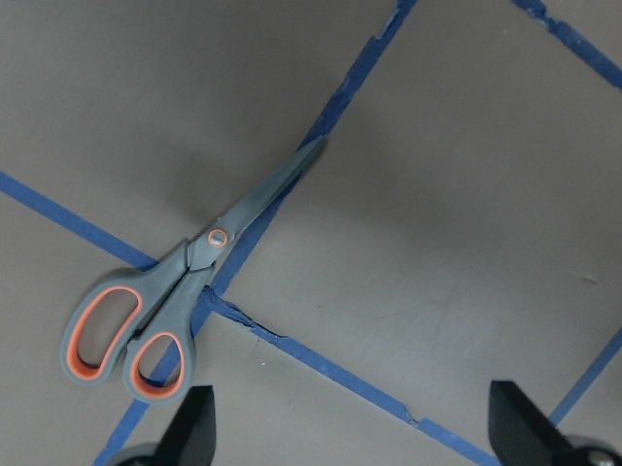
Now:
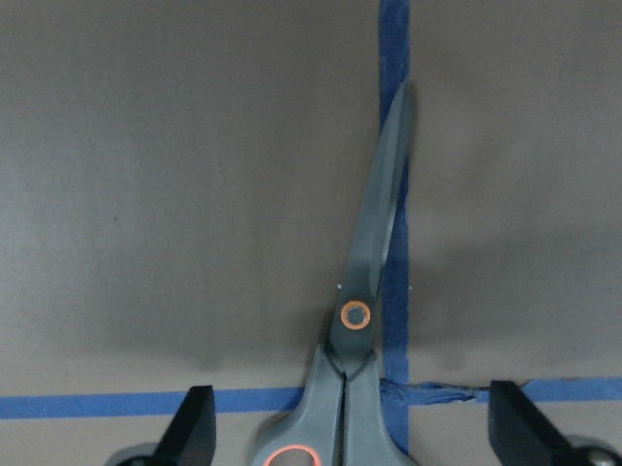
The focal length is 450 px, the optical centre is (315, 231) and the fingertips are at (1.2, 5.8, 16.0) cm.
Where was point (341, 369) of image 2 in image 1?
[189, 264]
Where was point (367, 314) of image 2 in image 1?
[224, 242]
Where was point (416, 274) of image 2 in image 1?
[265, 240]
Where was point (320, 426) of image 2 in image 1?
[155, 287]
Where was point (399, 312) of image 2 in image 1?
[242, 256]
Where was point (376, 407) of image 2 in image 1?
[194, 296]
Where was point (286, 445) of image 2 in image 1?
[127, 286]
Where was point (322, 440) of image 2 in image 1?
[150, 296]
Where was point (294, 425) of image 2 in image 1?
[140, 278]
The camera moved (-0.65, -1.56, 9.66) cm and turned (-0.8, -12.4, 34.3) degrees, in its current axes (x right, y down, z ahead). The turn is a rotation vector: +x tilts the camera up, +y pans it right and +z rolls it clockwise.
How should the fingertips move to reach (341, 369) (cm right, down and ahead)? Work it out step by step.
Match in image 1: (189, 264)
Lens distortion: small
Corrected for the turn = (189, 264) rotated by (0.8, 12.4, -34.3) degrees = (321, 293)
Shift in y = 293 - 369 = -76 px
Pixels from centre = 293 - 231 = 62 px
Depth = (focal length * move down - pixels from centre * move ahead) / shift = (450 * (-1.56) - 62 * 9.66) / (-76) = (-702 - 598.92) / (-76) = -1300.92 / (-76) = 17.1 cm
Right of the camera = (x - centre x) * depth / focal length = (341 - 315) * 17.1 / 450 = 1.0 cm
Down from the camera = (y - centre y) * depth / focal length = (369 - 231) * 17.1 / 450 = 5.2 cm
From the fingertips = (right, down, depth) - fingertips = (1.0, 5.2, 17.1) - (1.2, 5.8, 16.0) = (-0.2, -0.6, 1.1) cm
Between the fingers? maybe
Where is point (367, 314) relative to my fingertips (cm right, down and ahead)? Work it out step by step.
Match in image 1: (224, 242)
Lens distortion: small
Corrected for the turn = (224, 242) rotated by (0.8, 12.4, -34.3) degrees = (337, 256)
Shift in y = 256 - 314 = -58 px
Pixels from centre = 256 - 231 = 25 px
Depth = (focal length * move down - pixels from centre * move ahead) / shift = (450 * (-1.56) - 25 * 9.66) / (-58) = (-702 - 241.5) / (-58) = -943.5 / (-58) = 16.3 cm
Right of the camera = (x - centre x) * depth / focal length = (367 - 315) * 16.3 / 450 = 1.9 cm
Down from the camera = (y - centre y) * depth / focal length = (314 - 231) * 16.3 / 450 = 3.0 cm
From the fingertips = (right, down, depth) - fingertips = (1.9, 3.0, 16.3) - (1.2, 5.8, 16.0) = (0.7, -2.8, 0.3) cm
Between the fingers? no
